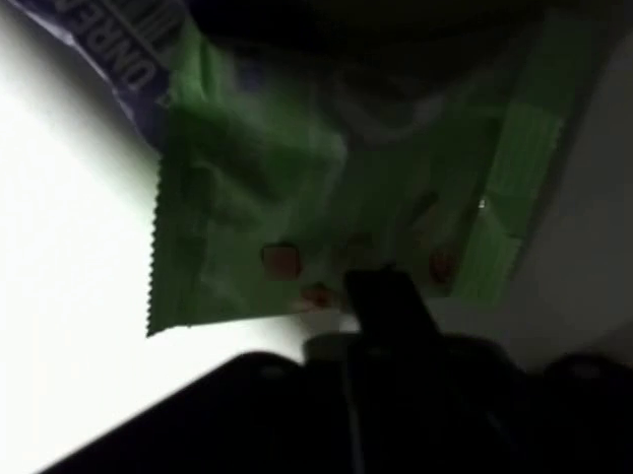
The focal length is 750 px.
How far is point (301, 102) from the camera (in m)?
0.16
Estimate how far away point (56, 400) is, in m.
0.24
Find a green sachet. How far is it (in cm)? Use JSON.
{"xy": [339, 167], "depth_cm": 16.4}
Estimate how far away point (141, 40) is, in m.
0.16
